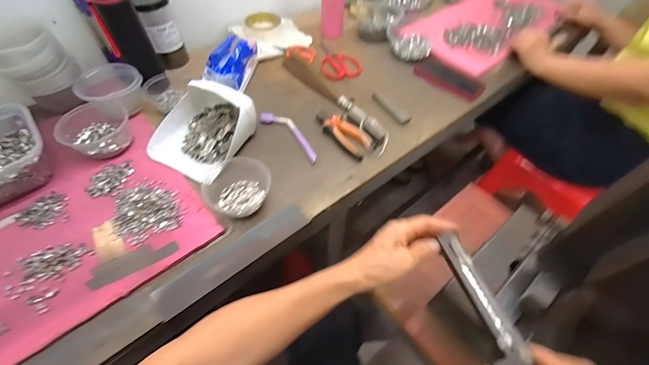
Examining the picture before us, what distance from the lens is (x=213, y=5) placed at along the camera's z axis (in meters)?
0.817

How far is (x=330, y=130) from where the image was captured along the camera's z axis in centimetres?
60.2

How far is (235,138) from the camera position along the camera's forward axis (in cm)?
54.3

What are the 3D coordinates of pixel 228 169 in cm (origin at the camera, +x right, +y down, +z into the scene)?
(-17.2, -2.4, 53.3)

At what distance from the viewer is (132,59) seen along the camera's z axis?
62.2 centimetres

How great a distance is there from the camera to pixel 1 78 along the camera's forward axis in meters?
0.512

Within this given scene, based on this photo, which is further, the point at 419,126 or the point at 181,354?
the point at 419,126

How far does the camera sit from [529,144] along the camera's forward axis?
0.910m

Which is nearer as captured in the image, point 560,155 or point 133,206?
point 133,206

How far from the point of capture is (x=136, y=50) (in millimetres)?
613

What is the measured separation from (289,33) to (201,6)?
23.7 cm

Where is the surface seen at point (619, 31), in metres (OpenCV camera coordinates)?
(0.888, -0.453, 0.894)

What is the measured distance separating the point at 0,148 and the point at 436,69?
91.4 centimetres

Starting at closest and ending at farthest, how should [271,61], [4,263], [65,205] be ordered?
[4,263]
[65,205]
[271,61]

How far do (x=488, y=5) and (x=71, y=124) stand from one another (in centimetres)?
115.1

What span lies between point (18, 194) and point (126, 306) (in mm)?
283

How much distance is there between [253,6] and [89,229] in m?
0.769

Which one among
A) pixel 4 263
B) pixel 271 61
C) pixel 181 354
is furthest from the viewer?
pixel 271 61

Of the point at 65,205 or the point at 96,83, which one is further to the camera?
the point at 96,83

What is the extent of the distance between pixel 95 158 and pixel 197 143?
0.576 ft

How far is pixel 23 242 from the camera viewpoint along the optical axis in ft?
1.461

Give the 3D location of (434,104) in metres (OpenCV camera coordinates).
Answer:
(0.250, -0.178, 0.674)

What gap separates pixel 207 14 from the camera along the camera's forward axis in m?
0.812
